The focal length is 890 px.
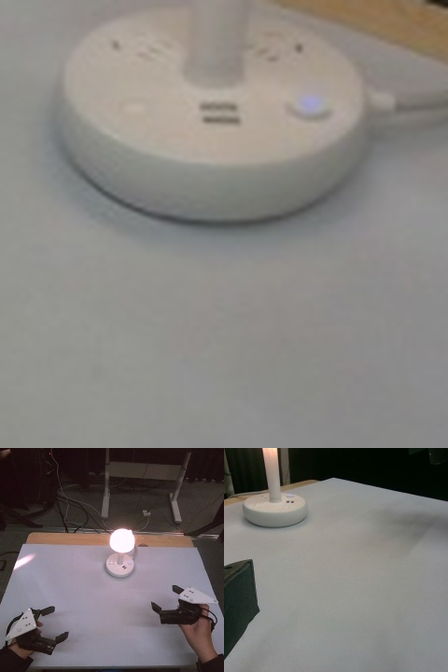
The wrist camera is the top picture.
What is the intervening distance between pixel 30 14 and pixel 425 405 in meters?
0.273

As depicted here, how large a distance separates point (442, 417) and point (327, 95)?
0.129 meters

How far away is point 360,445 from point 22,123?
18.9 cm

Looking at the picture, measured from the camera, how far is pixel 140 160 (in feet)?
0.998

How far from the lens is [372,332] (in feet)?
0.943

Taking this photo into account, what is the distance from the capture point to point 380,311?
0.296m

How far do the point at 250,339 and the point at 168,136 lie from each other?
0.255 feet

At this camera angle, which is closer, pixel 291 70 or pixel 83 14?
pixel 291 70

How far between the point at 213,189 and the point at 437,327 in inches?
3.34

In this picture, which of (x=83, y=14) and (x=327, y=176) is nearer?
(x=327, y=176)

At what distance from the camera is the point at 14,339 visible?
0.266 meters

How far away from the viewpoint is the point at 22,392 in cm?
25.1

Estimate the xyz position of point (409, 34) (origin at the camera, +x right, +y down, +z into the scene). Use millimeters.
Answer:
(96, -101, 495)

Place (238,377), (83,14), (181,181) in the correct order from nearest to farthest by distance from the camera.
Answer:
(238,377) → (181,181) → (83,14)

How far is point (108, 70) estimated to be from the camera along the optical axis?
337 mm

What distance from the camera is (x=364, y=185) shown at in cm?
34.9

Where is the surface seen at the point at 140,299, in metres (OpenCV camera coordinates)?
(-0.028, 0.025, 0.287)

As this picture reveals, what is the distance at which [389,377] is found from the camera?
0.274 m

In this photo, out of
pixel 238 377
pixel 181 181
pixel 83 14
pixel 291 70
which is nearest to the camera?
pixel 238 377

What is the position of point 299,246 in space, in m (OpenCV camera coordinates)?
(0.025, 0.008, 0.317)

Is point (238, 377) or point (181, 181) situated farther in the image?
point (181, 181)

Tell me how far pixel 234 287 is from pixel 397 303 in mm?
53

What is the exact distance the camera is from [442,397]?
270 mm
